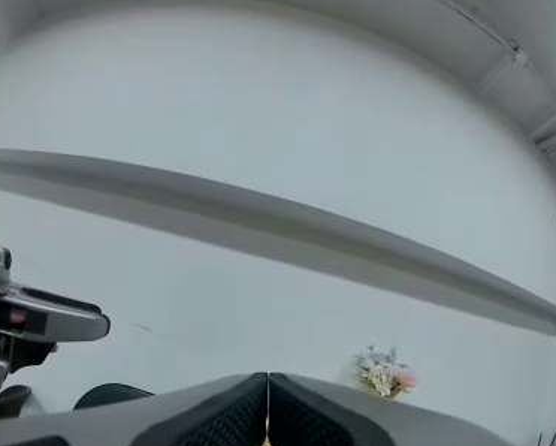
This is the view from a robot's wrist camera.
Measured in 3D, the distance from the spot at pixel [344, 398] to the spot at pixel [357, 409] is 1.0cm.
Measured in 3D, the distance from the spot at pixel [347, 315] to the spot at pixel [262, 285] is 33.3cm.
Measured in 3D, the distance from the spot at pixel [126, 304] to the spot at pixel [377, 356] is 87.2cm.
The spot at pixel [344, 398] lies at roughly 7.1cm from the camera.
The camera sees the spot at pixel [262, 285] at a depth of 74.9cm.
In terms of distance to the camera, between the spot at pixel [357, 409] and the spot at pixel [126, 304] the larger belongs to the spot at pixel [126, 304].
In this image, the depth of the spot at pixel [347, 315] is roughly 75.3cm.
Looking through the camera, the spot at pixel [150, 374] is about 56.8cm away.
